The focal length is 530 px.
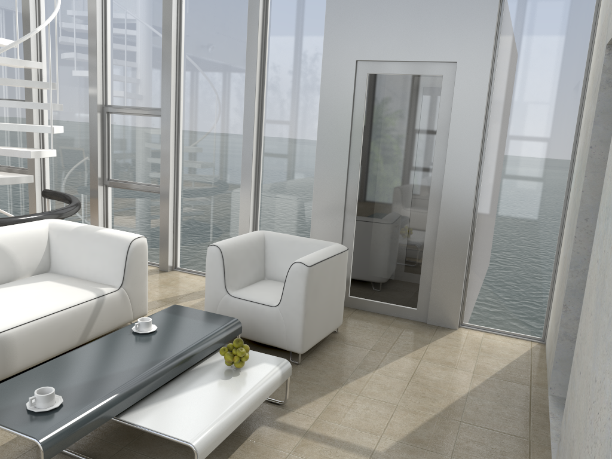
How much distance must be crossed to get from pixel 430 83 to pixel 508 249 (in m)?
1.44

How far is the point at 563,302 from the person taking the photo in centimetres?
322

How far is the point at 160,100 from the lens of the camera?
207 inches

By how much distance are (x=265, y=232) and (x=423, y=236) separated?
129cm

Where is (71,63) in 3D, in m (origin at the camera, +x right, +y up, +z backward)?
(-2.49, 1.76, -5.62)

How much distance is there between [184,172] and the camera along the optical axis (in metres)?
5.27

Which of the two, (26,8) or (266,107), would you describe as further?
(26,8)

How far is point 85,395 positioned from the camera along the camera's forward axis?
222 cm

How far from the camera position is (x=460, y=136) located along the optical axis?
13.4 ft

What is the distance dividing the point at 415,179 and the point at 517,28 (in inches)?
52.5

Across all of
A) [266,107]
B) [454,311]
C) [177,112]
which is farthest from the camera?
[177,112]

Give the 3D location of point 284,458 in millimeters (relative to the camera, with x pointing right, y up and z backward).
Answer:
(-104, -1088, -2515)

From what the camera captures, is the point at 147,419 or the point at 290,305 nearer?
the point at 147,419

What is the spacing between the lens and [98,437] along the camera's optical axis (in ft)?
8.48

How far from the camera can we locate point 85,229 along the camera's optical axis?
3.89 metres

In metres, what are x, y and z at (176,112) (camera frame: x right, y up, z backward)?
(-1.27, 1.14, -5.16)

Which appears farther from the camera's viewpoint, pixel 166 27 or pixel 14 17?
pixel 14 17

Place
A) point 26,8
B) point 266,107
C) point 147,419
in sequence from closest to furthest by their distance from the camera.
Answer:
point 147,419
point 266,107
point 26,8

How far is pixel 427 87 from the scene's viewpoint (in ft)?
13.6

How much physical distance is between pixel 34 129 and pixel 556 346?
444cm

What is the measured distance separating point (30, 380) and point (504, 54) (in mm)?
3731

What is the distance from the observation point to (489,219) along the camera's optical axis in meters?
4.20

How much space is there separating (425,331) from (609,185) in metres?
2.38
